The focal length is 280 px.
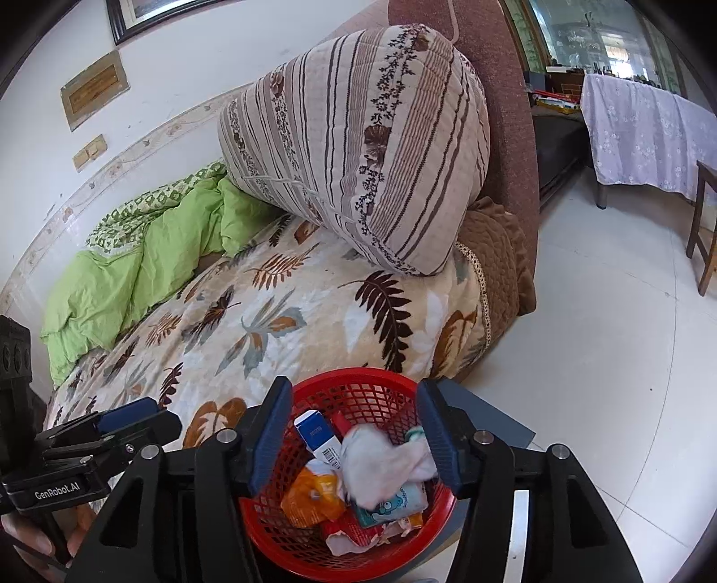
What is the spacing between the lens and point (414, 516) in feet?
0.73

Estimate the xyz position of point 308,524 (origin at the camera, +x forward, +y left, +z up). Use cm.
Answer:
(21.3, 4.5, -21.7)

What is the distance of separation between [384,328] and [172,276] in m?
0.71

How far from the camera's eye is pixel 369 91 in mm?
210

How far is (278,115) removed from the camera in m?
0.37

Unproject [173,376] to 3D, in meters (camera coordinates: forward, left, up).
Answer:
(0.396, 0.314, -0.116)

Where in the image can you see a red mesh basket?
[359,381]

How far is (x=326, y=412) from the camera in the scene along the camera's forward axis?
30.0 centimetres

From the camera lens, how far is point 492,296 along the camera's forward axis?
1.354ft

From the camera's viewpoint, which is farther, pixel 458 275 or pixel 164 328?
pixel 164 328

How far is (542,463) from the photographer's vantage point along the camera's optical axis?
6.3 centimetres

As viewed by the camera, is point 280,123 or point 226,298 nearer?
point 280,123

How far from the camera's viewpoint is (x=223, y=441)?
2.93 inches

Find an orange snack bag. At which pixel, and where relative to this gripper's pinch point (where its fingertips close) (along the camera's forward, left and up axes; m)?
[309, 493], offset (0.094, 0.044, -0.144)

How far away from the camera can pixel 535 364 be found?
2.092 ft

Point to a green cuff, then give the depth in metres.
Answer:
(386, 462), 0.237 metres

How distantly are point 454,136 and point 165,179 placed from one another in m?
1.14

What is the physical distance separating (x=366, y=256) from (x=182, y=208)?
712 mm

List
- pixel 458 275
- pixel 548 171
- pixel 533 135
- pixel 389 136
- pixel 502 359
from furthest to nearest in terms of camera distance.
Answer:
pixel 548 171 → pixel 502 359 → pixel 533 135 → pixel 458 275 → pixel 389 136

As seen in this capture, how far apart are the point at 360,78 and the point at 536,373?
2.491ft
